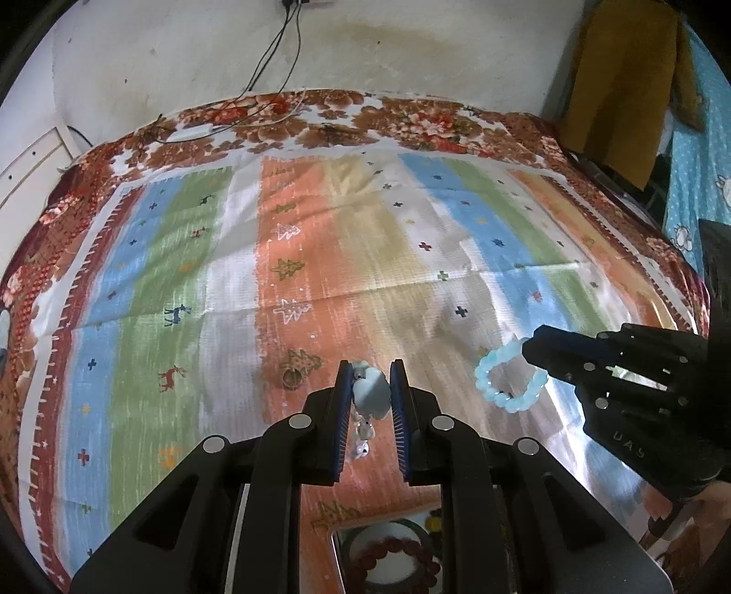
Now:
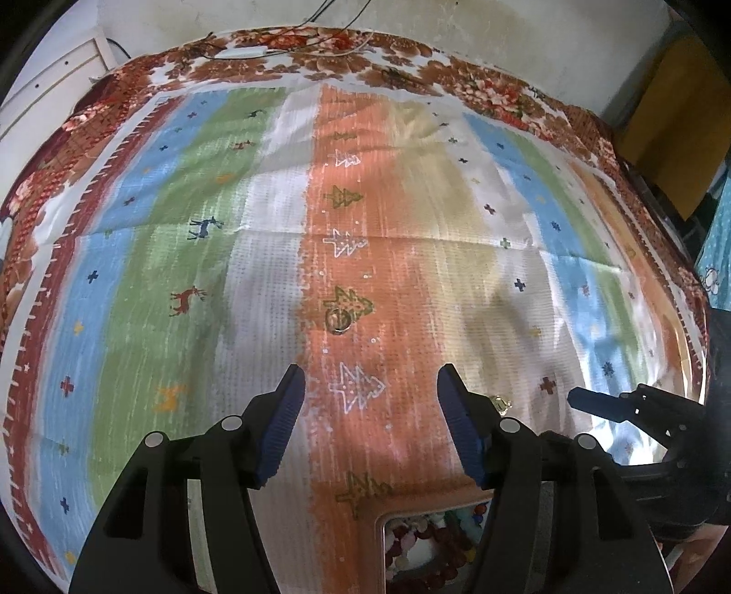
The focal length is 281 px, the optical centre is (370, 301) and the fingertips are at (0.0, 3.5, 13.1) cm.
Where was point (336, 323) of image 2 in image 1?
[290, 381]
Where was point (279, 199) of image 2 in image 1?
[234, 280]
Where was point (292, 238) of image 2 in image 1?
[248, 314]
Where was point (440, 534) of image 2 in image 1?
[412, 547]
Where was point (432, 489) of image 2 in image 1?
[398, 508]
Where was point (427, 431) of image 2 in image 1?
[383, 460]
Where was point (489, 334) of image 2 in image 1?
[434, 365]
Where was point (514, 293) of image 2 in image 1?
[456, 321]
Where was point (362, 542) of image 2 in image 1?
[342, 561]
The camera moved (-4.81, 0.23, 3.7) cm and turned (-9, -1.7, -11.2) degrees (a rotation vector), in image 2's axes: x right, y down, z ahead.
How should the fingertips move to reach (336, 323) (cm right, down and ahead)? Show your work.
Match in image 1: (290, 381)
Lens distortion: too large to triangulate
Depth ≈ 21.9 cm
Right of the camera = (x - centre x) · depth / focal length = (336 - 370) · 21.9 / 281 = -2.6 cm
Down from the camera = (y - centre y) · depth / focal length = (323 - 301) · 21.9 / 281 = 1.7 cm
Offset = (right, down, depth) - fingertips = (-2.6, 1.7, 21.9) - (0.0, 3.5, 13.1) = (-2.6, -1.8, 8.8) cm
Is that point where the fingertips would close? no
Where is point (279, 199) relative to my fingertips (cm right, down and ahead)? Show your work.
Match in image 1: (234, 280)
Lens distortion: too large to triangulate
Depth ≈ 26.9 cm
Right of the camera ≈ -9.4 cm
Down from the camera ≈ -10.6 cm
Offset = (right, down, depth) - fingertips = (-9.4, -10.6, 26.9) - (0.0, 3.5, 13.1) = (-9.4, -14.1, 13.8) cm
Is that point where the fingertips would close? no
